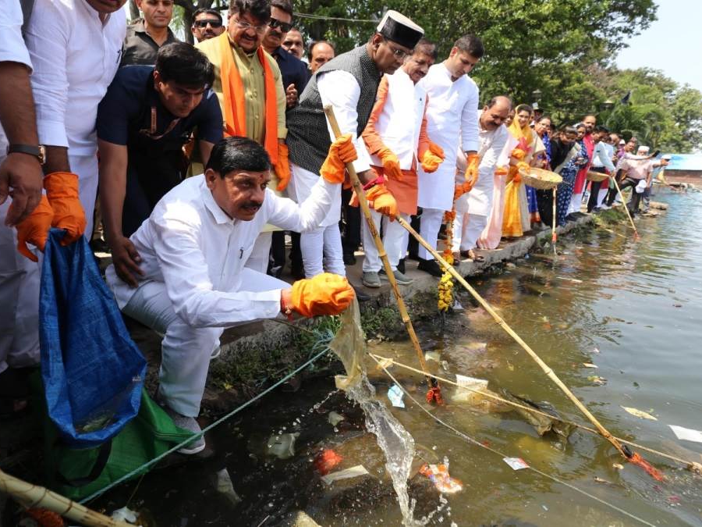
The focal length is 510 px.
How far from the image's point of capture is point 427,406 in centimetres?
317

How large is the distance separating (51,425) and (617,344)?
170 inches

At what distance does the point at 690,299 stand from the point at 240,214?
19.4 feet

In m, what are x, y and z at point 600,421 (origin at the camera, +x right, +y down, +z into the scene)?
(1.49, 0.95, 3.21)

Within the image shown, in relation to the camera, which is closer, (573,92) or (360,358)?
(360,358)

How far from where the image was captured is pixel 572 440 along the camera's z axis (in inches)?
117

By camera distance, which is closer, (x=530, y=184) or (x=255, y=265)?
(x=255, y=265)

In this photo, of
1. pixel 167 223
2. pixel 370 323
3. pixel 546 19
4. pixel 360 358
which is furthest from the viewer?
pixel 546 19

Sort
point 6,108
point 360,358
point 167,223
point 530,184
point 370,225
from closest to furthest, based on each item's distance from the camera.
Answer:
1. point 6,108
2. point 167,223
3. point 360,358
4. point 370,225
5. point 530,184

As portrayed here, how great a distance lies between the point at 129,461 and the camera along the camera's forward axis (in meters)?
1.98

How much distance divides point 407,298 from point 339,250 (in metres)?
0.93

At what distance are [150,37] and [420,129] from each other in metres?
2.37

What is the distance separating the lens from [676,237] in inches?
440

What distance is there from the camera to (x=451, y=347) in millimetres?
4184

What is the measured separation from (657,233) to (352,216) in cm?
927

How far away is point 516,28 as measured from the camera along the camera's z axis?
14.8 metres

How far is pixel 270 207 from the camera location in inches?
110

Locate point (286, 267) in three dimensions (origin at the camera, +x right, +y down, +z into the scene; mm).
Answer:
(-601, 36, 4692)

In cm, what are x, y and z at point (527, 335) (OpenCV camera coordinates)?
(152, 62, 460)

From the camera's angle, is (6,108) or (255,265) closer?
(6,108)

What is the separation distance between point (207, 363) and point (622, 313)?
4.63m

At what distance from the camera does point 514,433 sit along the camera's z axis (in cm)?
298

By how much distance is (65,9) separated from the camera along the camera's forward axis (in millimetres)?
2056
